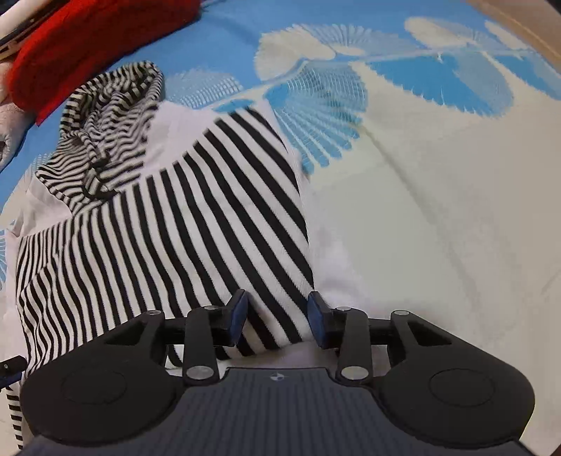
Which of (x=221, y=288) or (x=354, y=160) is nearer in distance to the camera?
(x=221, y=288)

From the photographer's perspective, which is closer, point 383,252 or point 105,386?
point 105,386

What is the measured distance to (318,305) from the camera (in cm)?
11.0

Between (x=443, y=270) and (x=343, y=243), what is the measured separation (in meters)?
0.080

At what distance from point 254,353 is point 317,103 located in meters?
0.247

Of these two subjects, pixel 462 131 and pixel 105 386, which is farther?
pixel 462 131

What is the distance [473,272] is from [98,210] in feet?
1.167

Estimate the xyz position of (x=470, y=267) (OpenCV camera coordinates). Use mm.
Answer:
(148, 25, 162)

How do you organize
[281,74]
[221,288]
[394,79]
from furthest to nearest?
[281,74] > [394,79] > [221,288]

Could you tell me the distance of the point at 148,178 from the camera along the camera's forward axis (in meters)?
0.241

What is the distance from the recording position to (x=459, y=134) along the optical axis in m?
0.214

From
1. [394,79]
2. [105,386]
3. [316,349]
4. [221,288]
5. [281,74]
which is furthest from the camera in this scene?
[281,74]

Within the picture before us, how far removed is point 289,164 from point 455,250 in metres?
0.146

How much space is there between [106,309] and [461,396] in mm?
249

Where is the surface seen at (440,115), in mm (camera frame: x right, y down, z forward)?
(179, -131, 228)

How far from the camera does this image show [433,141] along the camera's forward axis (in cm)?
21.5

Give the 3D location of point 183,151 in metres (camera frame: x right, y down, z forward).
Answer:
(-0.096, -0.084, 0.247)

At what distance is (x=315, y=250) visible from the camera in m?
0.177

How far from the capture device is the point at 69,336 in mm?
185

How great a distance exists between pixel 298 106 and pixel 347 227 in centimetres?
15.2

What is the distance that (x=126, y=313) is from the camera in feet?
0.612

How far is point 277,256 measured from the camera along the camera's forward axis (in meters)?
0.177

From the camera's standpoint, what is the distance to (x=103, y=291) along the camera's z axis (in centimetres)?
19.9
